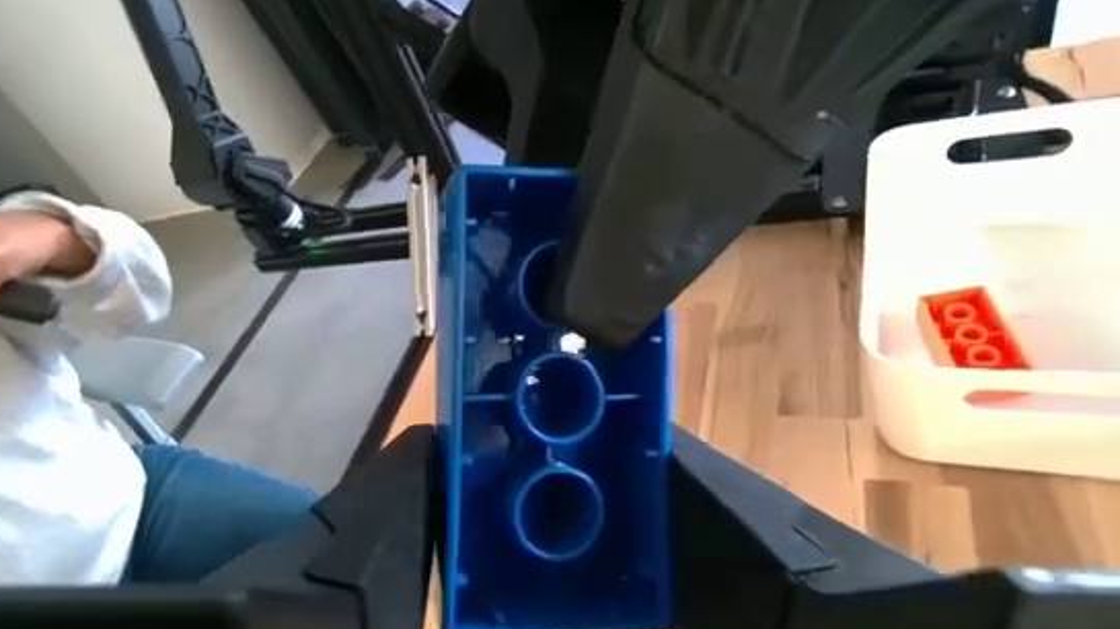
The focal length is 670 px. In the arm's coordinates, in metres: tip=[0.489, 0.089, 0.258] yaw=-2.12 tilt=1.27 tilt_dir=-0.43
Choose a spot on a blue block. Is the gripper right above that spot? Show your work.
Blue block: at (555, 434)
Spot straight below the gripper: (540, 448)
Error right in the picture ≈ 0.005 m
Error up in the picture ≈ -0.010 m, after correcting for the viewing angle (in raw pixels, the point is above the landing spot)
Picture right, in the arm's axes = (cos(yaw), sin(yaw)) = (cos(-2.12), sin(-2.12)) = (-0.522, -0.853)
Picture up, in the arm's axes = (-sin(yaw), cos(yaw)) = (0.853, -0.522)
Move = error right * picture right + error up * picture up = 0.005 * (-0.522, -0.853) + (-0.010) * (0.853, -0.522) = (-0.011, 0.001) m
New position = tip + move = (0.489, 0.089) + (-0.011, 0.001) = (0.478, 0.090) m
Length of the move = sqrt((-0.011)^2 + 0.001^2) = 0.011 m
Lined up (within 0.02 m)? 0.011 < 0.02, so yes
